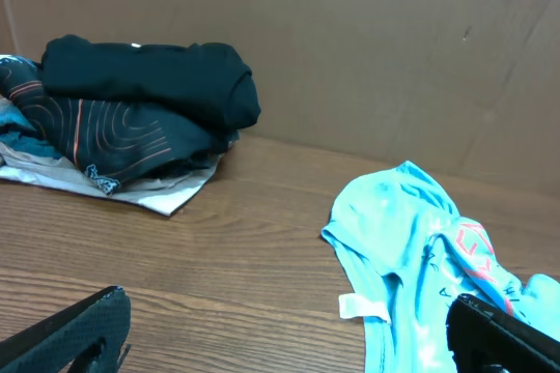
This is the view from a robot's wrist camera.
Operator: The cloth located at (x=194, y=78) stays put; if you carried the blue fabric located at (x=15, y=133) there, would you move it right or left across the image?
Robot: right
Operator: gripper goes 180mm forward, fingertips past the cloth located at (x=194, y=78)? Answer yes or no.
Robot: No
